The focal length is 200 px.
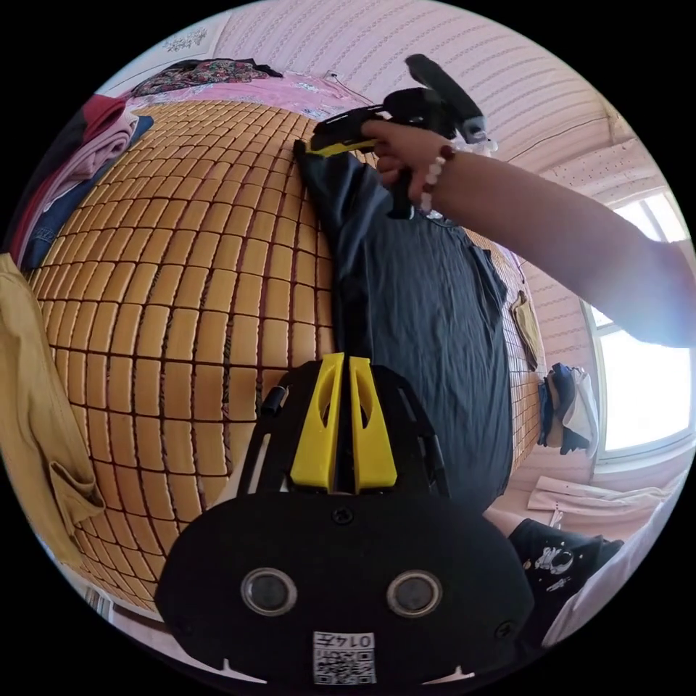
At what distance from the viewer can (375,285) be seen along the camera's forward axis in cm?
22.5

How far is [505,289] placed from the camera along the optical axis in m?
0.498

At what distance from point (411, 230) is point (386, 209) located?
5.7 cm

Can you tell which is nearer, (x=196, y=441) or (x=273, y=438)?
(x=273, y=438)

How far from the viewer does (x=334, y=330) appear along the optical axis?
0.184 metres

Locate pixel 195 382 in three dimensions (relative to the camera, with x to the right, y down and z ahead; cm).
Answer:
(-10.6, 1.8, 11.6)

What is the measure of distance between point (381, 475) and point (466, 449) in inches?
10.89

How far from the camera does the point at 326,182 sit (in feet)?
0.650

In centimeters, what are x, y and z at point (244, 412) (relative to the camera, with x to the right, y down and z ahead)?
(-7.5, 4.0, 13.1)

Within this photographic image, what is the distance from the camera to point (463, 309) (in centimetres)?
33.3

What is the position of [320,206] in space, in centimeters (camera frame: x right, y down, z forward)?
(-3.5, -17.2, 19.7)

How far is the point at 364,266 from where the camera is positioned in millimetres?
212

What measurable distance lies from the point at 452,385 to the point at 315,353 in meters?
0.199

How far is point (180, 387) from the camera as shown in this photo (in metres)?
0.110

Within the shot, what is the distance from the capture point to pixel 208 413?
117 millimetres

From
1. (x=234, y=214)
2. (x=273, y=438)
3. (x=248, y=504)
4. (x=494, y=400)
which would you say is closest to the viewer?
(x=248, y=504)

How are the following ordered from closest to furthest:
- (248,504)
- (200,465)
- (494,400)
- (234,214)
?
(248,504) < (200,465) < (234,214) < (494,400)

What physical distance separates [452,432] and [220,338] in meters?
0.284

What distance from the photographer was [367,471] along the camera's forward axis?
62 mm

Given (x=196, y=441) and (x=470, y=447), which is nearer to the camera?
(x=196, y=441)

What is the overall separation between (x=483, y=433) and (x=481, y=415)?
1.38 inches

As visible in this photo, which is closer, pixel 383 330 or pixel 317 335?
pixel 317 335

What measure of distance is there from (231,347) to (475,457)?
0.362 m
